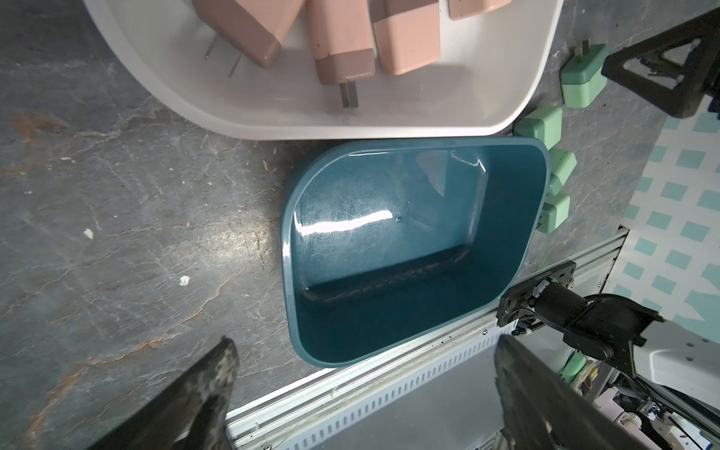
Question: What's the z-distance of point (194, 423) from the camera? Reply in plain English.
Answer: Measured from the camera, point (194, 423) is 7.4 cm away.

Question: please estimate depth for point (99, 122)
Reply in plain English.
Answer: From the viewpoint of this photo, point (99, 122) is 14.0 cm away.

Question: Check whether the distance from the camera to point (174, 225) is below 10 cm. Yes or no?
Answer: no

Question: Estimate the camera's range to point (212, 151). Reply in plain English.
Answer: From where the picture was taken, point (212, 151) is about 16.7 cm away.

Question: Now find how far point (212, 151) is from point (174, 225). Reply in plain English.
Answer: Point (212, 151) lies at a distance from point (174, 225) of about 5.5 cm.

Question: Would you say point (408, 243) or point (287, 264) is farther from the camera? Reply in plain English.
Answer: Between point (287, 264) and point (408, 243), the one that lies farther from the camera is point (408, 243).

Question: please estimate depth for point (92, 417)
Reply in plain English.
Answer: Point (92, 417) is at a depth of 19.4 cm.

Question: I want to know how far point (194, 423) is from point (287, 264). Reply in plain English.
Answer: The distance separating point (194, 423) and point (287, 264) is roughly 7.9 cm.

